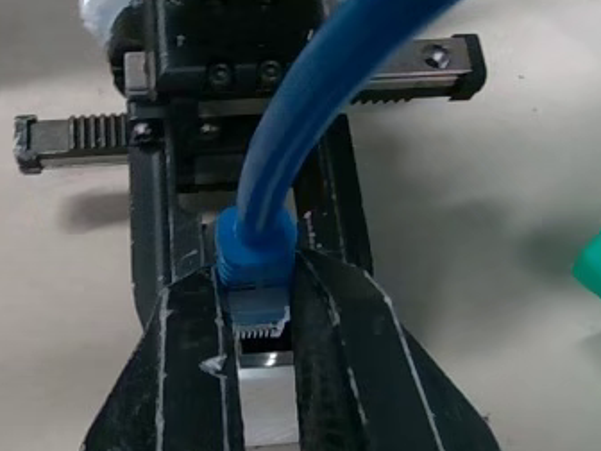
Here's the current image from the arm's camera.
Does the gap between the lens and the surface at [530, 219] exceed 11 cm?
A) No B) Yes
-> B)
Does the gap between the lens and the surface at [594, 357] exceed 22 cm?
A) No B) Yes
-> A)
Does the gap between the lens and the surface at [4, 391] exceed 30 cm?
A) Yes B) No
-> B)
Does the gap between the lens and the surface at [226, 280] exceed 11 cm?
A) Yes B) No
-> B)
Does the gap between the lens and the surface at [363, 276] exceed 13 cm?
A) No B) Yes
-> A)
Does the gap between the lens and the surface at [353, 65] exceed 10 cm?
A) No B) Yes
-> A)
